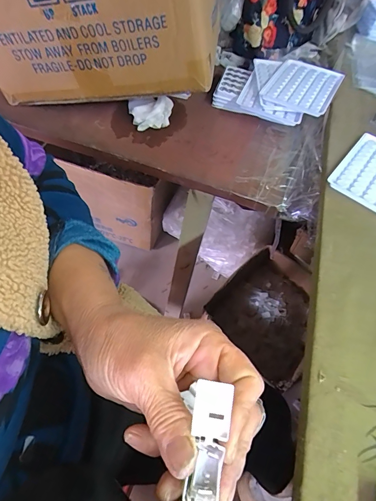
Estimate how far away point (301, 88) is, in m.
0.498
